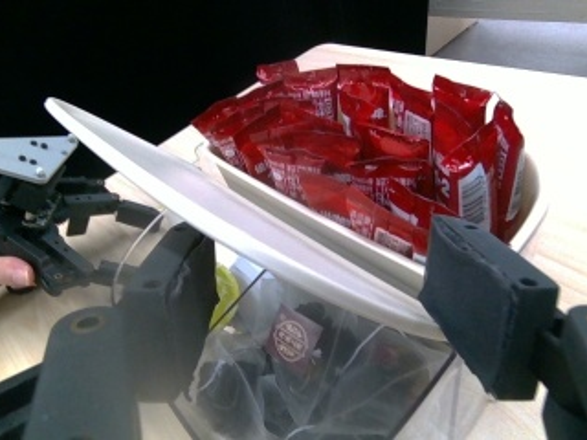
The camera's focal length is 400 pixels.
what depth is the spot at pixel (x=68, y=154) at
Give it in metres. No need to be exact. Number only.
0.31
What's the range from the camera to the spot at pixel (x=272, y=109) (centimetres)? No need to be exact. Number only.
18
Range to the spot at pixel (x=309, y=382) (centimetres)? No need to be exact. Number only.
15
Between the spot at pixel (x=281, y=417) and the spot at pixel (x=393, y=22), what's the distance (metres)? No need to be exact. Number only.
1.27
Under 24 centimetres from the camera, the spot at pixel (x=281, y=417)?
Yes.
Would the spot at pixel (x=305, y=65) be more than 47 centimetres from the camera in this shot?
Yes.
